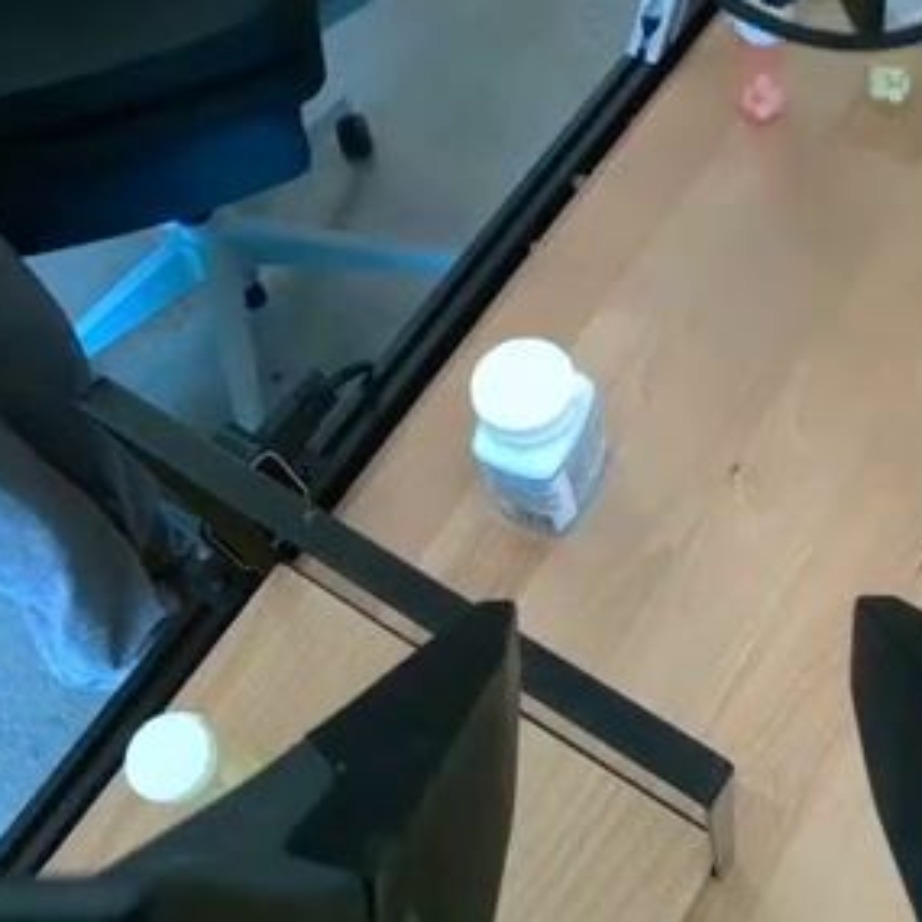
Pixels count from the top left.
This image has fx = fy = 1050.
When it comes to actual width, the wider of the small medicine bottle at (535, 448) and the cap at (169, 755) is the small medicine bottle.
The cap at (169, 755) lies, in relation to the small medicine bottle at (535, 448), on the left side of it in the image.
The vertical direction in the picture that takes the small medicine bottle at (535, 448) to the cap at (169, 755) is down.
